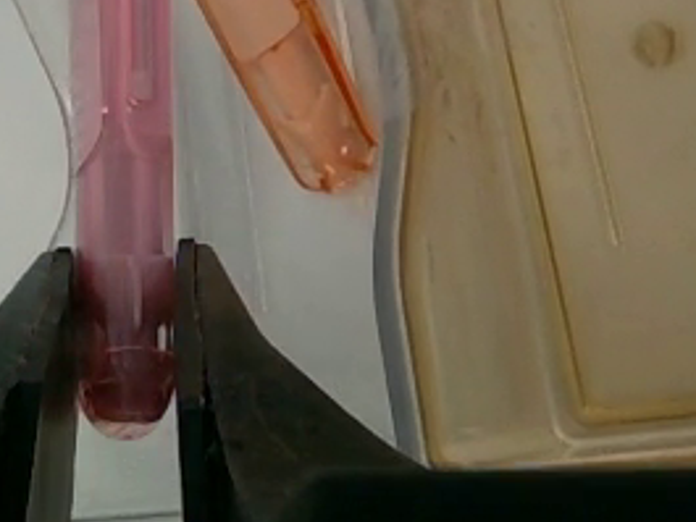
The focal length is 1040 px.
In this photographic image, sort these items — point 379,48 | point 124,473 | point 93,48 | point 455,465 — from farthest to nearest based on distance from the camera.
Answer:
point 124,473, point 379,48, point 455,465, point 93,48

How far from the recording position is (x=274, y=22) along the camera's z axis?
23.6 centimetres

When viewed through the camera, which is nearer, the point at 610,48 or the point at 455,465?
the point at 455,465

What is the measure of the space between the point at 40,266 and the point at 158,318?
0.02 metres

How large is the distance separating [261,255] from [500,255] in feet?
0.21

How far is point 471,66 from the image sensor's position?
0.700ft

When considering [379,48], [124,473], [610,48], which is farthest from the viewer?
[124,473]

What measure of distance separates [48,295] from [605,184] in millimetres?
131

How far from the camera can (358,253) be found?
235 millimetres

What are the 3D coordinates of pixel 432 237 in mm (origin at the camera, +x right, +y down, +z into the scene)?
(14, -4, 180)

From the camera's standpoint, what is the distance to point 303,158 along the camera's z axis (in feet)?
0.75

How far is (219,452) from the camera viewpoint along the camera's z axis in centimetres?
7.9

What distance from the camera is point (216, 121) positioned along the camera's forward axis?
0.26 m

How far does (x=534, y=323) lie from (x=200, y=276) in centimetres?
10.5

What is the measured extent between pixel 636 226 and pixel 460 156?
0.04 metres

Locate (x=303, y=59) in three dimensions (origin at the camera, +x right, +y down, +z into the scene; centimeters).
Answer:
(-1.0, -4.5, 23.3)

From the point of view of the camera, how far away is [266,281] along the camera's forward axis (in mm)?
244

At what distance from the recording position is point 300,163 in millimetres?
230

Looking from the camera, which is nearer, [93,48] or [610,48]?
[93,48]

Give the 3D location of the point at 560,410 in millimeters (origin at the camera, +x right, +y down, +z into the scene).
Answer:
(40, 28, 215)

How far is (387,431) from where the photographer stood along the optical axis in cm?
22.9

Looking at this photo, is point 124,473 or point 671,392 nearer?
point 671,392

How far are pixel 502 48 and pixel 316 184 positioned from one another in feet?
0.16
